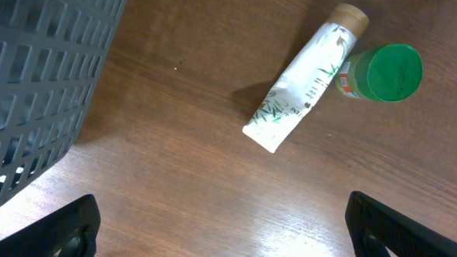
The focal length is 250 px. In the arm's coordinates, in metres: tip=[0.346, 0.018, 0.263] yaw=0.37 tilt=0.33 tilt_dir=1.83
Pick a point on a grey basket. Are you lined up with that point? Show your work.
Grey basket: at (48, 20)
Going straight down, the gripper lands at: (216, 118)
Error right in the picture ≈ -0.123 m
Error up in the picture ≈ 0.093 m
Picture right, in the arm's axes = (cos(yaw), sin(yaw)) = (cos(0.37), sin(0.37)) = (0.932, 0.362)
Picture up, in the arm's axes = (-sin(yaw), cos(yaw)) = (-0.362, 0.932)
Move = error right · picture right + error up · picture up = -0.123 · (0.932, 0.362) + 0.093 · (-0.362, 0.932) = (-0.148, 0.042) m
Target = tip + move = (0.346, 0.018) + (-0.148, 0.042) = (0.198, 0.060) m
Distance to move = √((-0.148)² + 0.042²) = 0.154 m
Lined up (within 0.02 m)? 0.154 ≥ 0.02, so no
